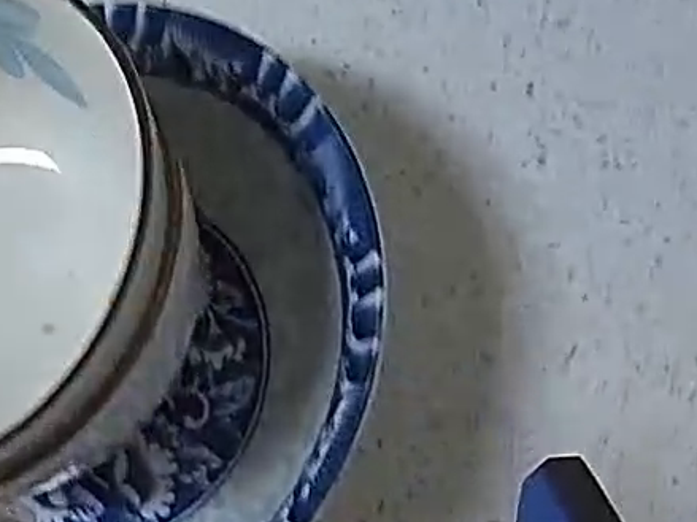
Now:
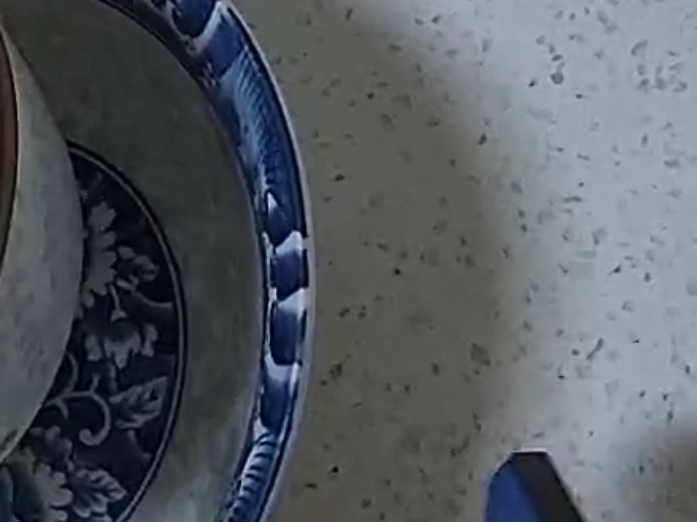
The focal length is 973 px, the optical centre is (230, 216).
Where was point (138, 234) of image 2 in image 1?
[229, 271]
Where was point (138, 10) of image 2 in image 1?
[244, 101]
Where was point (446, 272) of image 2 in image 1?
[461, 300]
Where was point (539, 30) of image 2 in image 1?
[529, 126]
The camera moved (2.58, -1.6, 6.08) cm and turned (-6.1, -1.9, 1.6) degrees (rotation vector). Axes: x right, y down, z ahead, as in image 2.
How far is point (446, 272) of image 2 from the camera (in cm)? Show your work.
Match in image 1: (461, 300)
Lens distortion: small
With the camera's turn undone = (461, 300) rotated by (6.1, 1.9, -1.6) degrees = (495, 190)
Disparity in y = 190 - 272 = -82 px
Pixels from centre = 190 - 216 = -26 px
Depth = (focal length * move down - pixels from centre * move ahead) / disparity = (973 * (-1.6) - (-26) * 6.08) / (-82) = (-1556.8 - (-158.08)) / (-82) = -1398.72 / (-82) = 17.1 cm
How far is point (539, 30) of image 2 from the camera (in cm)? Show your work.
Match in image 1: (529, 126)
Lens distortion: too large to triangulate
Depth ~ 17.9 cm
